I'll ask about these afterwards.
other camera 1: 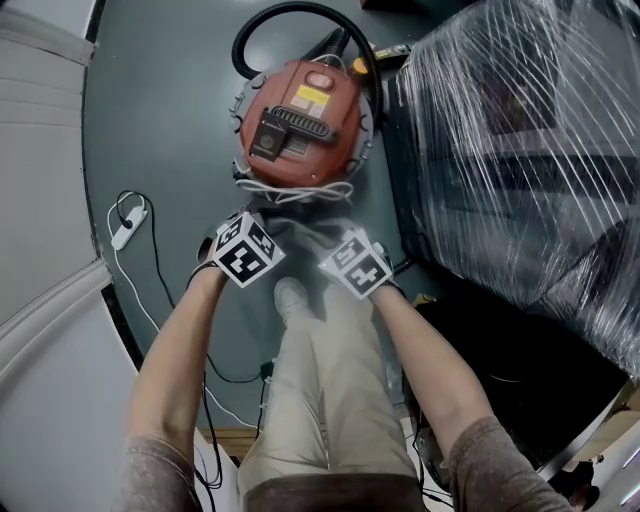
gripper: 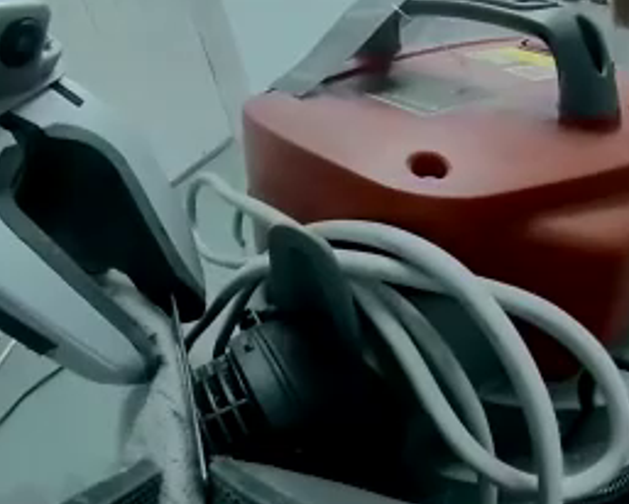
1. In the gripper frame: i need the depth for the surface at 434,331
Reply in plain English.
The distance from the camera to the surface at 434,331 is 11.3 cm.
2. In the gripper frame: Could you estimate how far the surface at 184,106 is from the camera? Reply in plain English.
The distance between the lens and the surface at 184,106 is 101.7 cm.
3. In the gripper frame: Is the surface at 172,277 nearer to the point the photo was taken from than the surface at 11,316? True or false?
False
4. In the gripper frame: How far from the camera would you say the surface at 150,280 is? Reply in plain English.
The surface at 150,280 is at a depth of 12.8 cm.
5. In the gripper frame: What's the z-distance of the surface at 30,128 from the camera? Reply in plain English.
Looking through the camera, the surface at 30,128 is about 9.8 cm away.
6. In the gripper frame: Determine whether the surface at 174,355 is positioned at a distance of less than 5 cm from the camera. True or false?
False
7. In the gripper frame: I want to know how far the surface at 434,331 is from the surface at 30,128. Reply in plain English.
Taking depth into account, the surface at 434,331 and the surface at 30,128 are 14.7 cm apart.
